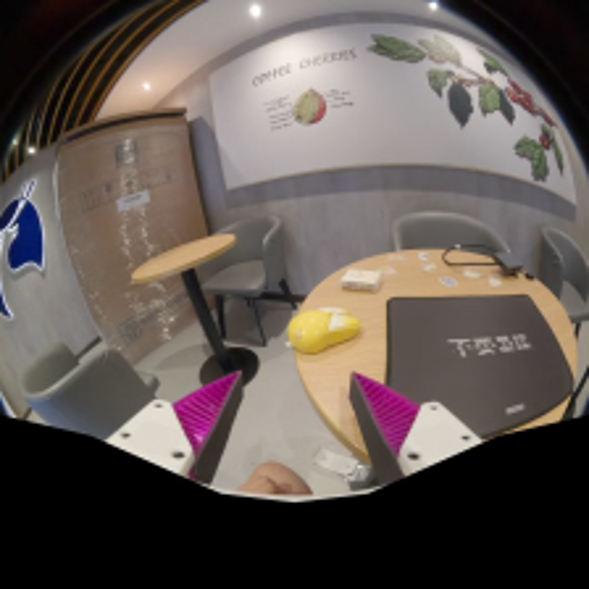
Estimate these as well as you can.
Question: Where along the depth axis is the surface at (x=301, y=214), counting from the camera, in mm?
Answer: Approx. 1468 mm

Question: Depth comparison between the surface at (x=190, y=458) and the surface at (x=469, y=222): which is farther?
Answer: The surface at (x=469, y=222)

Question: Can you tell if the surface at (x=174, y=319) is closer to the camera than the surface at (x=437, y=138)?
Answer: No

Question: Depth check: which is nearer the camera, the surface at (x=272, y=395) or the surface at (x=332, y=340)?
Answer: The surface at (x=332, y=340)

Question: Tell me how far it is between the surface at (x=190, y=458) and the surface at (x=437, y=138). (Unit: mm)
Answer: Approx. 1408 mm

